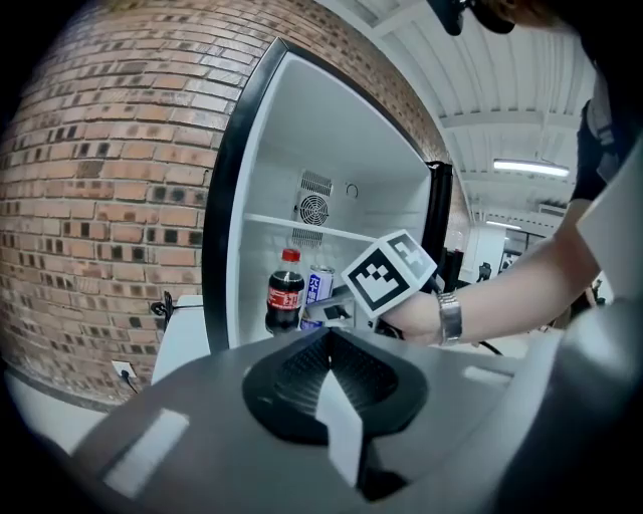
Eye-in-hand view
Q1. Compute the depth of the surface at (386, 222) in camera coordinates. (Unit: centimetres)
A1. 40.0cm.

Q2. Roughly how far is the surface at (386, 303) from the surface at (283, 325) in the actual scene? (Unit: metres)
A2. 0.179m.

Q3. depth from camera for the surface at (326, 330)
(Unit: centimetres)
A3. 10.0cm.

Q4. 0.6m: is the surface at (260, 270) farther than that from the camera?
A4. No.

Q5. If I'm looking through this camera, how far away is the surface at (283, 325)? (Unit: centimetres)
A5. 24.0cm.

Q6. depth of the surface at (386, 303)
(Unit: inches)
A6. 5.7in.

